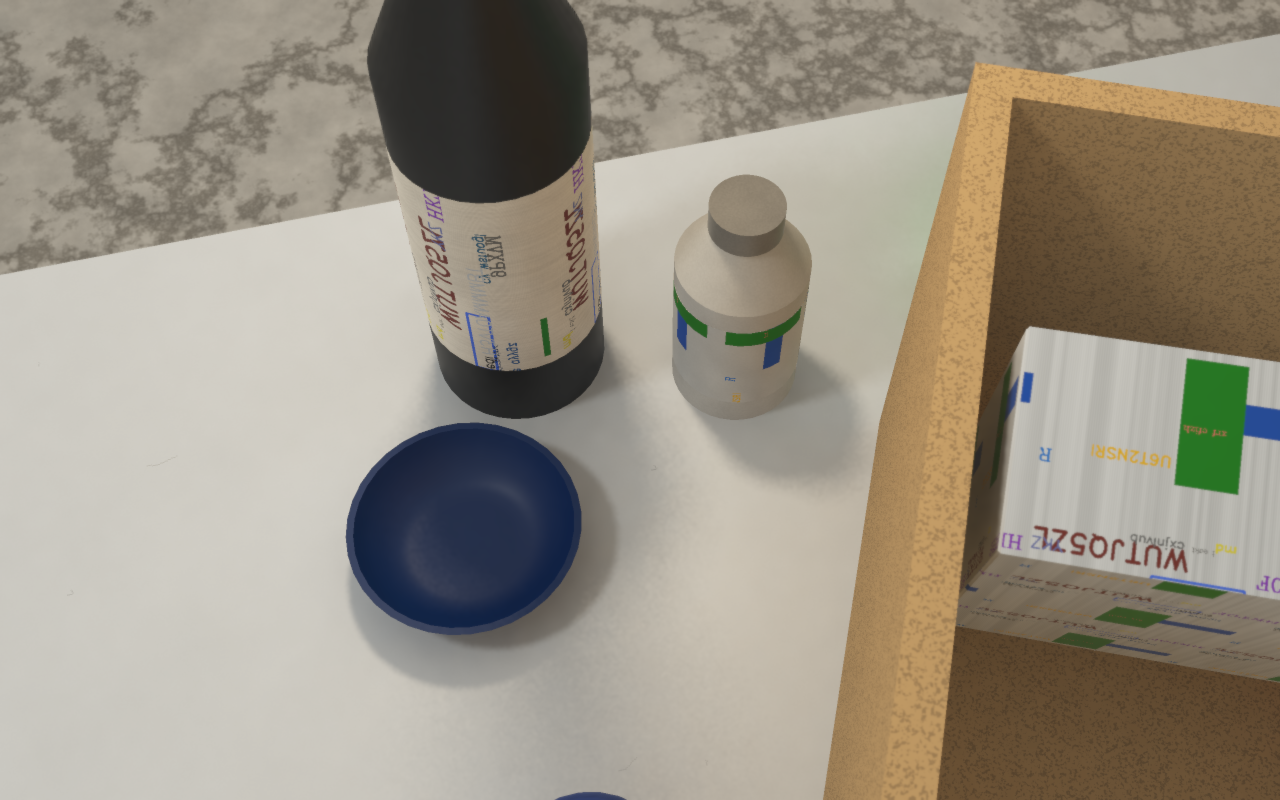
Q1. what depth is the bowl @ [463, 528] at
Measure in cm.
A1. About 59.6 cm from the camera.

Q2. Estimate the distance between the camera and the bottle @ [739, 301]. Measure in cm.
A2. I'd say 55.5 cm.

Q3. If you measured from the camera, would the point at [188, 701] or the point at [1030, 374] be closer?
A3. The point at [1030, 374], by the look of it.

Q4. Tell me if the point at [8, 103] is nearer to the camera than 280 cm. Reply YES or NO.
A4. YES

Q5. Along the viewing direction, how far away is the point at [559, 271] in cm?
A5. It's about 54.8 cm away.

